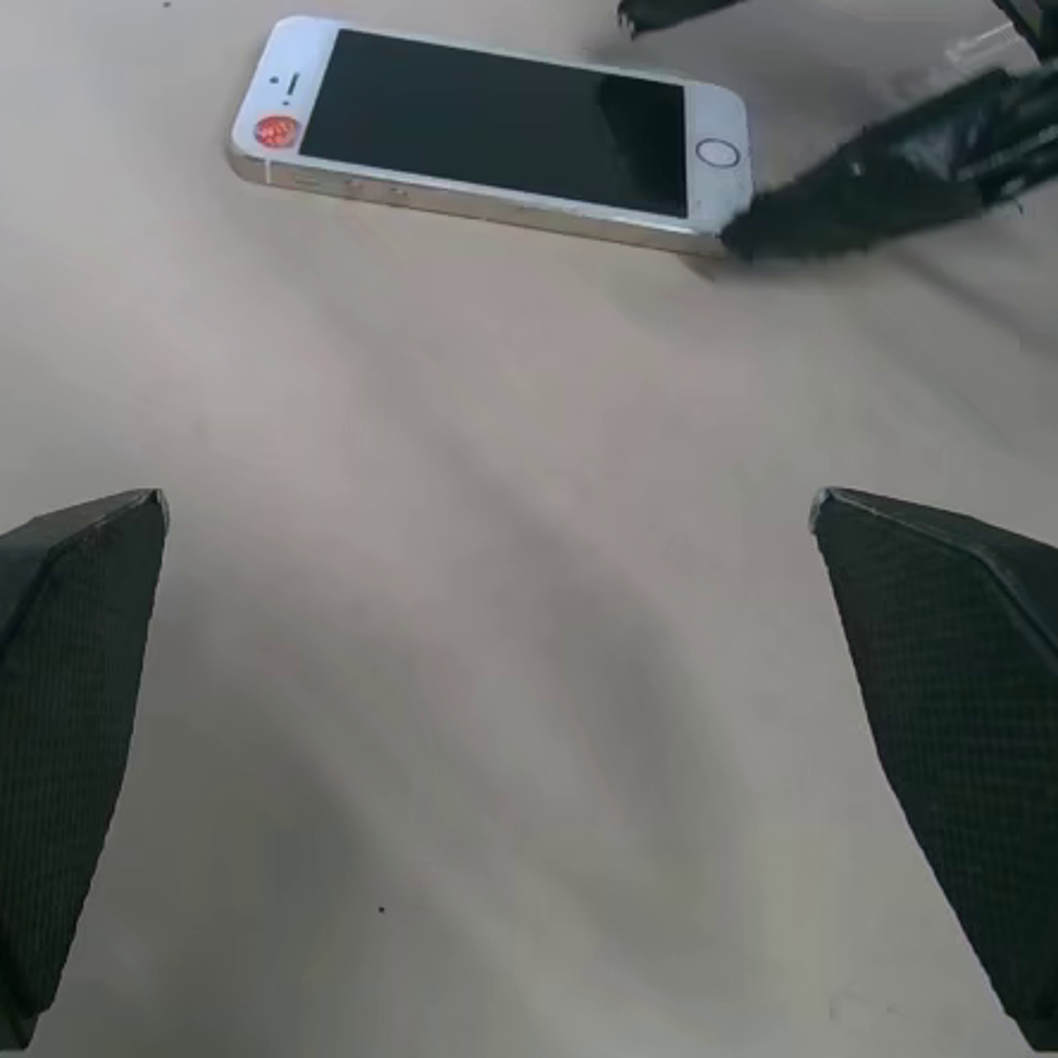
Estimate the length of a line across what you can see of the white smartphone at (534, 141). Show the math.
Actual size ≈ 11.9 cm
Edges: (247, 93), (752, 178)
Apparent size = √((752 − 247)² + (178 − 93)²) = 512 px
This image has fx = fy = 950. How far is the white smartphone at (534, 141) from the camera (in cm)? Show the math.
Depth = focal length × actual size / apparent size = 950 × 11.9 / 512 = 22.1 cm
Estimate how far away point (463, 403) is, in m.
0.18
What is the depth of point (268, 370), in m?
0.18
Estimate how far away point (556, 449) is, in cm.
17.8
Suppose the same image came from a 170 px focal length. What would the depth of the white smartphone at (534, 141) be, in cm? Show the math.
Depth = focal length × actual size / apparent size = 170 × 11.9 / 512 = 4.0 cm
